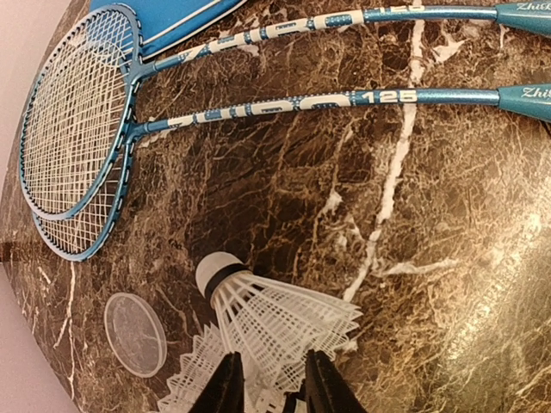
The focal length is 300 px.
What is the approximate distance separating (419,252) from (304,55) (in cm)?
11.6

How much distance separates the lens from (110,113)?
0.21 metres

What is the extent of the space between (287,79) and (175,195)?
97 millimetres

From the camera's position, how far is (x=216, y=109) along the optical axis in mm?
148

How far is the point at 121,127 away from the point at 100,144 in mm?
63

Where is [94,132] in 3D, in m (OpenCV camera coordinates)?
(-0.152, -0.066, 0.222)

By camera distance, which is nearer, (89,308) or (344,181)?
(344,181)

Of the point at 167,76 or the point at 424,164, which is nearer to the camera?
the point at 424,164

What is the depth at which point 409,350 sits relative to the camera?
0.12 m

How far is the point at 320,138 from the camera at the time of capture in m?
0.14

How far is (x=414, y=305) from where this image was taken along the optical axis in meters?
0.12

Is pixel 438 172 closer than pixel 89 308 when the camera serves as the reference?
Yes

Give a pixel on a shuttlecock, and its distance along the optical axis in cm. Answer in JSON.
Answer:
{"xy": [280, 318], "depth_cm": 13.2}

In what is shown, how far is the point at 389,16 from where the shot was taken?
0.11 meters

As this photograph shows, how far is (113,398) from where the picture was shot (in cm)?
21.4

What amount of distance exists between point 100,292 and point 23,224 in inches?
8.53

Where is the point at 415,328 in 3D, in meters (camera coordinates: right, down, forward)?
(0.068, 0.055, 0.117)

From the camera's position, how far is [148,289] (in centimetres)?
18.8
